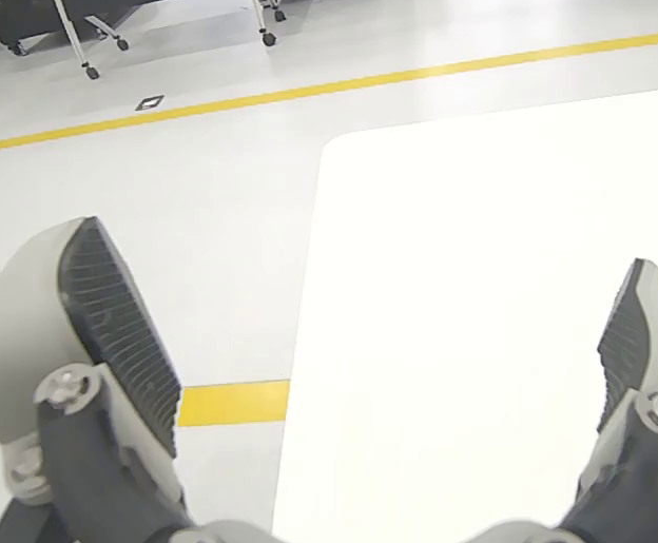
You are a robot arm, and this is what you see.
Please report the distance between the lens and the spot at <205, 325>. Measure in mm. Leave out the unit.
1393
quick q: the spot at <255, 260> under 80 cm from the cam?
No
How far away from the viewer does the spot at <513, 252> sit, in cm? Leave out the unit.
36.7
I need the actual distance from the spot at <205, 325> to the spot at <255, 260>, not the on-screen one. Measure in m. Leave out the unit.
0.245
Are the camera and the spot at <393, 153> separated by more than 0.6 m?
No
